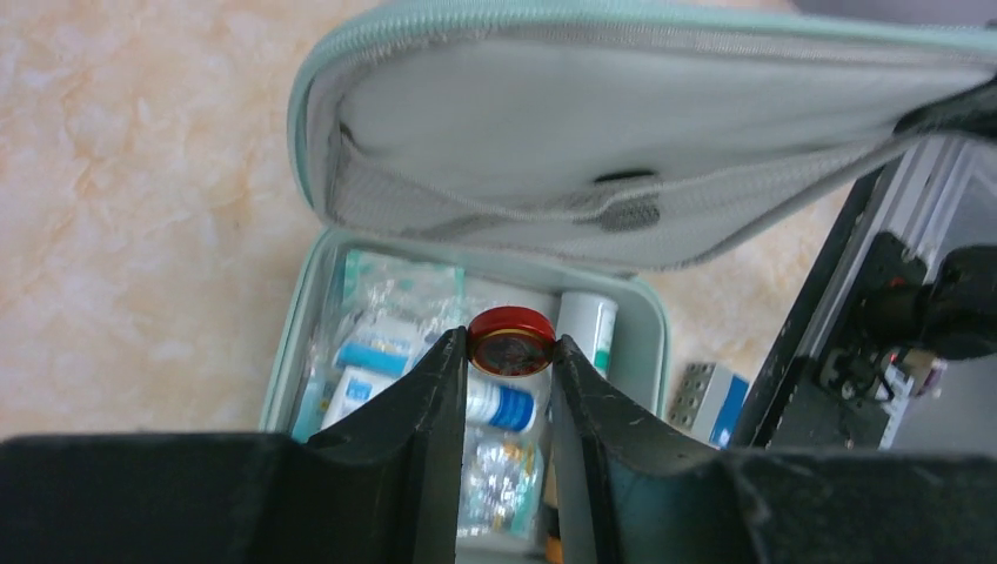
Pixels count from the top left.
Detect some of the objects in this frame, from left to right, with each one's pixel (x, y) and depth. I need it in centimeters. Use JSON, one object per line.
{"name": "clear plastic packet", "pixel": [314, 400], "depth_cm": 33.3}
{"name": "clear plastic packet", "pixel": [393, 309], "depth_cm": 35.1}
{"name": "clear plastic packet", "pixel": [502, 475], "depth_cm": 37.5}
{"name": "white bottle", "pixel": [513, 409], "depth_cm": 36.5}
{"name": "white bottle", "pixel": [589, 320], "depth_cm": 38.7}
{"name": "blue and white box", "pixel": [708, 402], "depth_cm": 42.7}

